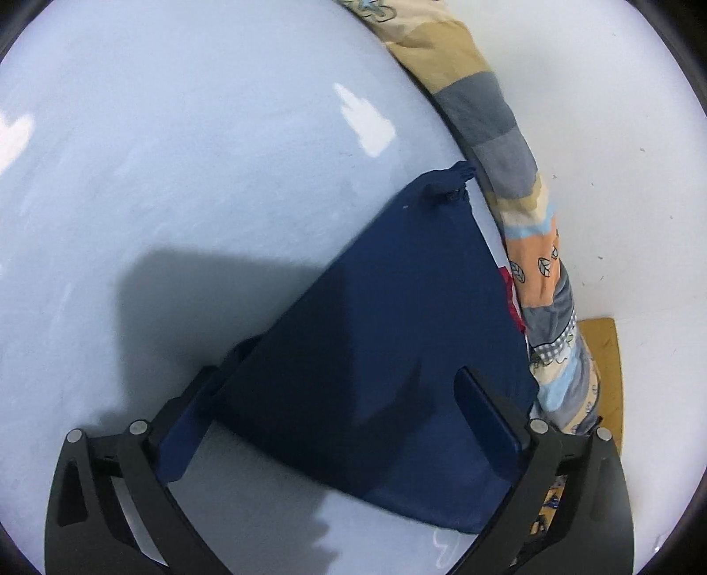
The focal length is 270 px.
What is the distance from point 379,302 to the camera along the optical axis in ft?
0.498

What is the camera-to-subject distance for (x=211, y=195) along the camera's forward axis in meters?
0.104

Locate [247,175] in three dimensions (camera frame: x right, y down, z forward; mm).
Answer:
(-47, -58, 119)

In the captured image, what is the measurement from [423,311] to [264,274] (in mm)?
109

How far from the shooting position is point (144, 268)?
8.1cm

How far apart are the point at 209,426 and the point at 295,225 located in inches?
3.97

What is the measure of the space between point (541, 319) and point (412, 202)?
1.564 ft

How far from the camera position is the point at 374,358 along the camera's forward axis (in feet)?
0.461

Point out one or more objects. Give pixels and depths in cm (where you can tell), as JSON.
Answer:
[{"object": "navy garment", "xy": [398, 336], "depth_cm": 15.7}, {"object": "pale blue bed sheet", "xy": [177, 177]}]

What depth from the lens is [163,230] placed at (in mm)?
88

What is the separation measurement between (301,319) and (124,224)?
86 millimetres

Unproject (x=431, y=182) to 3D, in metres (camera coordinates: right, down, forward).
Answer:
(0.074, -0.094, 0.207)

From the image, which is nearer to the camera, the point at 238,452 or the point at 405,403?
the point at 238,452

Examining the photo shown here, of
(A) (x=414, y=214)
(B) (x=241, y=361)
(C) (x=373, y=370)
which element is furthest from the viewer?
(A) (x=414, y=214)

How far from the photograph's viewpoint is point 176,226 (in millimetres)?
92

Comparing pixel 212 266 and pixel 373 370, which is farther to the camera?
pixel 373 370

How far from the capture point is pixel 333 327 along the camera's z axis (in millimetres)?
128

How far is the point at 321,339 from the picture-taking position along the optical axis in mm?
123
